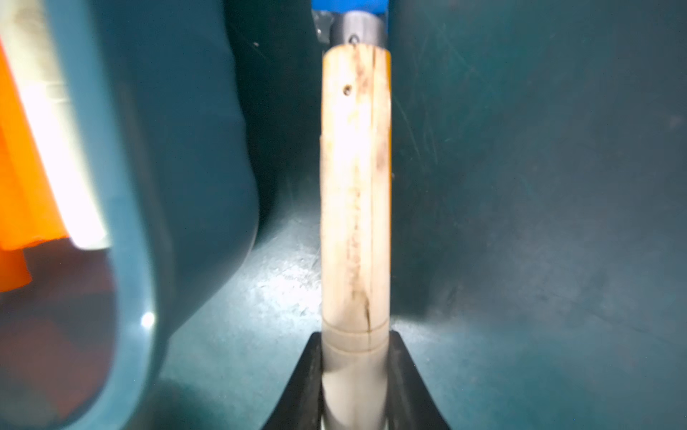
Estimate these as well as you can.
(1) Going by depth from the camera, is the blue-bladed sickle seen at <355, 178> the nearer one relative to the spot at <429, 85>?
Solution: Yes
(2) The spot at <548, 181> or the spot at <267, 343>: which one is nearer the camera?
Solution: The spot at <548, 181> is in front.
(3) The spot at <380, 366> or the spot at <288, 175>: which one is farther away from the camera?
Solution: My answer is the spot at <288, 175>.
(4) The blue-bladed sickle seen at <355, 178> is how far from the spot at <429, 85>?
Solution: Somewhere around 5.6 cm.
